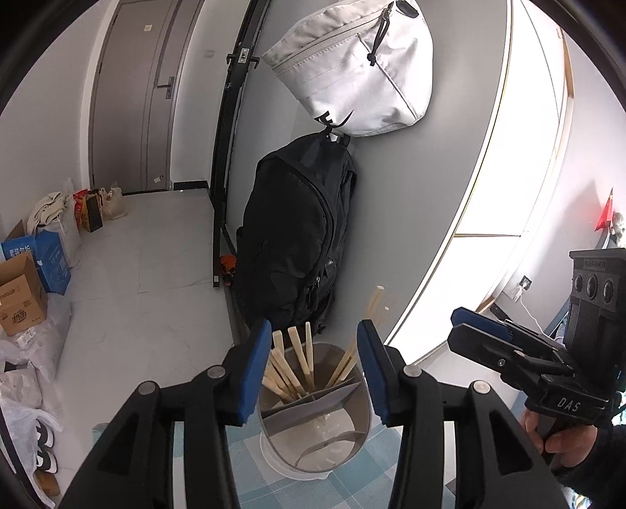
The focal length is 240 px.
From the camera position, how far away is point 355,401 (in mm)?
226

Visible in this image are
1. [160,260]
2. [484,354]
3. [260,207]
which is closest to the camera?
[484,354]

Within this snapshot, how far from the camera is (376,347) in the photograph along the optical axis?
0.292 ft

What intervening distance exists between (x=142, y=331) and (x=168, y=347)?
0.478ft

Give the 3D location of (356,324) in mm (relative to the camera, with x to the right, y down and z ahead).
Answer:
(90, 118, 484)

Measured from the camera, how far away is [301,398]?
0.197 metres

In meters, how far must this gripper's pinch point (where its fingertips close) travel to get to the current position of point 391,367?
0.060

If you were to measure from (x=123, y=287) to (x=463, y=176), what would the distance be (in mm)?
1282

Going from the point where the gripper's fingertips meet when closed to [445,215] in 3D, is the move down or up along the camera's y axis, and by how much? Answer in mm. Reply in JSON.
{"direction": "up", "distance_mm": 106}

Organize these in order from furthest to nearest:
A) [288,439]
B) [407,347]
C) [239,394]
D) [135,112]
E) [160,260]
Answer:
[135,112] > [160,260] > [407,347] > [288,439] > [239,394]

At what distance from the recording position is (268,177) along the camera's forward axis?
0.423m

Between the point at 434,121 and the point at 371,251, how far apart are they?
0.815ft

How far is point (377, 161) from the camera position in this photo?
0.375 m

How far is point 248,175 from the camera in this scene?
3.238 feet

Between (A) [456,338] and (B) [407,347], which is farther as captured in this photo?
(B) [407,347]

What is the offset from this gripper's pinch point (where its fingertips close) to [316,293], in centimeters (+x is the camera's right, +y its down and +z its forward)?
(0.7, 1.4, 31.6)

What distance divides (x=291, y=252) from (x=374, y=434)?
0.321 metres

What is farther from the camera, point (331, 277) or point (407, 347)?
point (407, 347)

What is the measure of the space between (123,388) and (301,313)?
695mm

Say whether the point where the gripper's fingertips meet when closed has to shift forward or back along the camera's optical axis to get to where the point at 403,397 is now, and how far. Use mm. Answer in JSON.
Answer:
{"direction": "back", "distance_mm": 66}

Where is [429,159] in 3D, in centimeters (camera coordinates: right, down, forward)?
(16.7, -15.5, 29.2)

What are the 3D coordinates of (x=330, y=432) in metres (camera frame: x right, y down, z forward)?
(0.022, 0.198, 0.242)

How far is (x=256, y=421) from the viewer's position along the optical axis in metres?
0.286

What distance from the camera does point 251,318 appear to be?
0.529 metres

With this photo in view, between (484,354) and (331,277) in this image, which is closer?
(484,354)

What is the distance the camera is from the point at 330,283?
0.468 meters

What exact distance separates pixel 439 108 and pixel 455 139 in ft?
0.186
